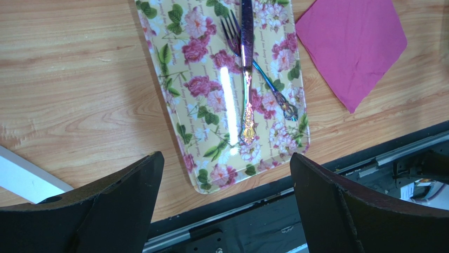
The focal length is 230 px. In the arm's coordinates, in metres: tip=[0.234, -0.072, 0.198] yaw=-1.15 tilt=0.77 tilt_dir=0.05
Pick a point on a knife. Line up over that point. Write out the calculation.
Knife: at (247, 32)
Where the gripper would land: (183, 119)
Offset right in the image ≈ 0.090 m
Offset up in the image ≈ 0.124 m
Image right, in the arm's axes = (cos(yaw), sin(yaw)) = (cos(-1.15), sin(-1.15)) = (0.408, -0.913)
Image up, in the arm's axes = (-sin(yaw), cos(yaw)) = (0.913, 0.408)
Move = offset right * image right + offset up * image up = 0.090 * (0.408, -0.913) + 0.124 * (0.913, 0.408) = (0.150, -0.032) m
Target = tip + move = (0.234, -0.072) + (0.150, -0.032) = (0.384, -0.104) m
Length of the move = sqrt(0.150^2 + (-0.032)^2) = 0.153 m
Lined up before moving (within 0.02 m)? 0.153 >= 0.02, so no
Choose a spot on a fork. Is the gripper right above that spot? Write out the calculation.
Fork: at (233, 37)
Where the gripper would land: (183, 119)
Offset right in the image ≈ 0.072 m
Offset up in the image ≈ 0.117 m
Image right, in the arm's axes = (cos(yaw), sin(yaw)) = (cos(-1.15), sin(-1.15)) = (0.408, -0.913)
Image up, in the arm's axes = (-sin(yaw), cos(yaw)) = (0.913, 0.408)
Move = offset right * image right + offset up * image up = 0.072 * (0.408, -0.913) + 0.117 * (0.913, 0.408) = (0.136, -0.018) m
Target = tip + move = (0.234, -0.072) + (0.136, -0.018) = (0.370, -0.090) m
Length of the move = sqrt(0.136^2 + (-0.018)^2) = 0.137 m
Lined up (within 0.02 m)? 0.137 >= 0.02, so no
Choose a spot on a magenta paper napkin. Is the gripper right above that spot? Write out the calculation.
Magenta paper napkin: at (349, 32)
Where the gripper would land: (183, 119)
Offset right in the image ≈ 0.292 m
Offset up in the image ≈ 0.144 m
Image right, in the arm's axes = (cos(yaw), sin(yaw)) = (cos(-1.15), sin(-1.15)) = (0.408, -0.913)
Image up, in the arm's axes = (-sin(yaw), cos(yaw)) = (0.913, 0.408)
Move = offset right * image right + offset up * image up = 0.292 * (0.408, -0.913) + 0.144 * (0.913, 0.408) = (0.251, -0.208) m
Target = tip + move = (0.234, -0.072) + (0.251, -0.208) = (0.485, -0.280) m
Length of the move = sqrt(0.251^2 + (-0.208)^2) = 0.326 m
Lined up (within 0.02 m)? 0.326 >= 0.02, so no
